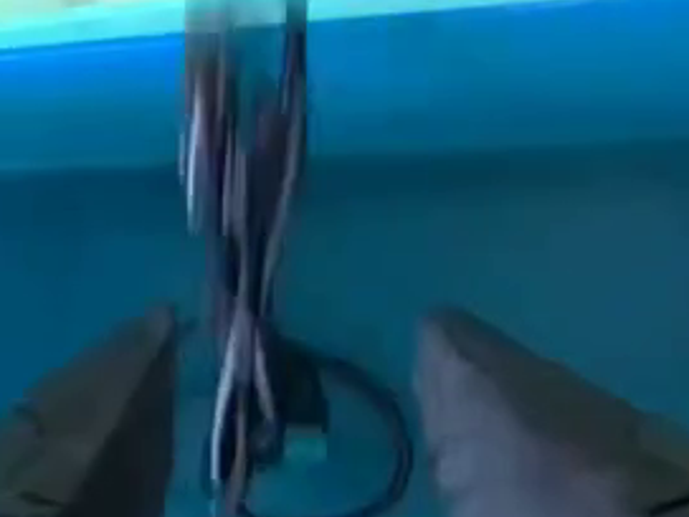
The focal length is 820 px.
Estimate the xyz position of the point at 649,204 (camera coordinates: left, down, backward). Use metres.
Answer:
(-0.069, -0.013, -0.200)

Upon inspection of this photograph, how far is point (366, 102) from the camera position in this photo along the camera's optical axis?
0.578 ft

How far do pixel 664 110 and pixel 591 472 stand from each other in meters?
0.14

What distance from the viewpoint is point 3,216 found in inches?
8.21

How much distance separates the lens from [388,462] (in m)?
0.20

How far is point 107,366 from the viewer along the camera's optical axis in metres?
0.08

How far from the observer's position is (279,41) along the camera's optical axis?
0.14 metres

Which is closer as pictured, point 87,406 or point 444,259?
point 87,406

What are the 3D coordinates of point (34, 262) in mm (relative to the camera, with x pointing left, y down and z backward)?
(82, 1, -207)

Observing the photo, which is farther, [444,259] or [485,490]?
[444,259]

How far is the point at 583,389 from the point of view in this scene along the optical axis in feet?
0.27

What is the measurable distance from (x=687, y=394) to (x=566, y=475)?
0.14 metres

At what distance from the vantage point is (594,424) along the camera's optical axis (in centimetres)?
7.6

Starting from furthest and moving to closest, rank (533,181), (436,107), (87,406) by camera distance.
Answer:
(533,181) → (436,107) → (87,406)

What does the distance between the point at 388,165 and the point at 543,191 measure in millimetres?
37

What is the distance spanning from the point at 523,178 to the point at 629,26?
58 millimetres

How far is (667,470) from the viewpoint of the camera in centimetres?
6.8

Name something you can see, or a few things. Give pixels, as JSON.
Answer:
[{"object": "black USB cable", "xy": [252, 206]}]
